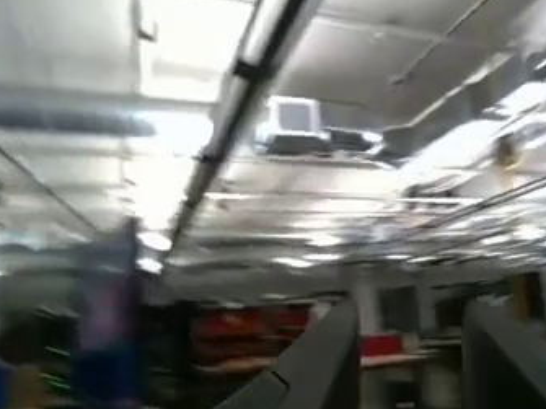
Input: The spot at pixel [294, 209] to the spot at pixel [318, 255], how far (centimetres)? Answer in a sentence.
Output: The real-world distance between the spot at pixel [294, 209] and the spot at pixel [318, 255] is approximately 53.7cm.
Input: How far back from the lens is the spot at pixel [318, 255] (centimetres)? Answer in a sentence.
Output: The spot at pixel [318, 255] has a depth from the camera of 549.4cm.
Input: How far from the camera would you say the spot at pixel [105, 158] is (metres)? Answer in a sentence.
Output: The estimated depth of the spot at pixel [105, 158] from the camera is 4.674m.
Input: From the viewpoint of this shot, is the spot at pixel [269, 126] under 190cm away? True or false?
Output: false
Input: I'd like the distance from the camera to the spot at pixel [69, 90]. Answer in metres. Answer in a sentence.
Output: The spot at pixel [69, 90] appears at a camera distance of 4.002m.
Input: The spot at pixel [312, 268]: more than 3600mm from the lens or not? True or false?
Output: true
